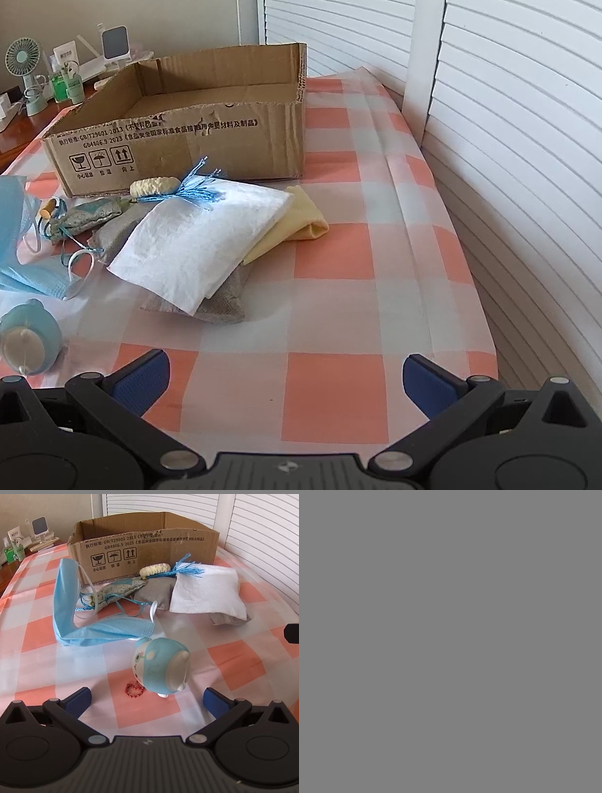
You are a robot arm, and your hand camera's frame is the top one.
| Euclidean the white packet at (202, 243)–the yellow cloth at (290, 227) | 6.2 cm |
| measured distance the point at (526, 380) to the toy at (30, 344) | 49.8 cm |
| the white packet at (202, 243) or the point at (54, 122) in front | the white packet at (202, 243) |
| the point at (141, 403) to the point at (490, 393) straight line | 10.2 cm |
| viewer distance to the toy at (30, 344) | 16.7 cm |
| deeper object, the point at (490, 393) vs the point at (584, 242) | the point at (584, 242) |
